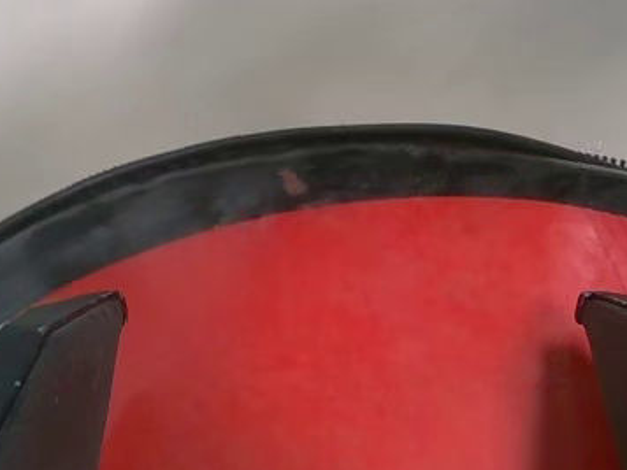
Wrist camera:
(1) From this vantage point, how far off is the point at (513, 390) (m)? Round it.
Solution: Approximately 0.10 m
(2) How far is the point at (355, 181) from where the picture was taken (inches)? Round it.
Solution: Approximately 5 in
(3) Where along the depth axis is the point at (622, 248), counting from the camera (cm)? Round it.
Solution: Approximately 12 cm
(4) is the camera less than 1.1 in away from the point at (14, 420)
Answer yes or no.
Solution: No
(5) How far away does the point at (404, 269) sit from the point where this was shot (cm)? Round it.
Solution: Approximately 12 cm
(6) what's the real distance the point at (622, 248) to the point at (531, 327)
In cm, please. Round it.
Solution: Approximately 2 cm
